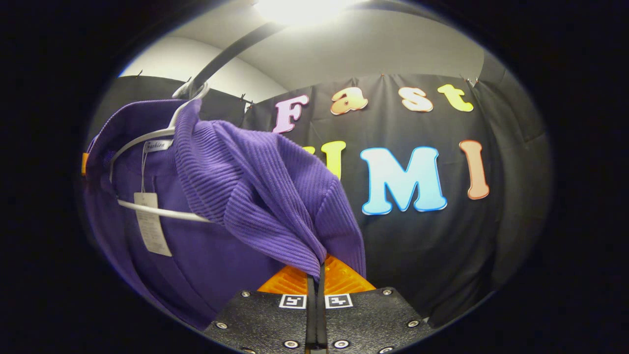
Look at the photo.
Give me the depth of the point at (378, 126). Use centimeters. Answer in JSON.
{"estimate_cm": 72.6}

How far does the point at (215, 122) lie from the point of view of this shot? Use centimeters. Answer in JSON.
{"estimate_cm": 11.9}

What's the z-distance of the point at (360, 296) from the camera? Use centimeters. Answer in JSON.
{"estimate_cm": 6.3}

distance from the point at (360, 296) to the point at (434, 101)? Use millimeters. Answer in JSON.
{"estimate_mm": 1047}

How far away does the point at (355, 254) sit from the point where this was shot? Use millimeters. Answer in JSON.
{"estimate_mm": 130}

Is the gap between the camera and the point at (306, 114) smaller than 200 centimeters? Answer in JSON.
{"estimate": true}

